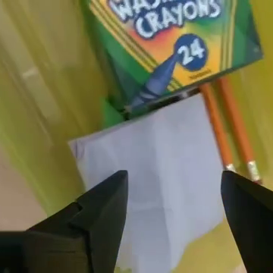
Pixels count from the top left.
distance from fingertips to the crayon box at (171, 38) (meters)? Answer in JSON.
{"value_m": 0.060}
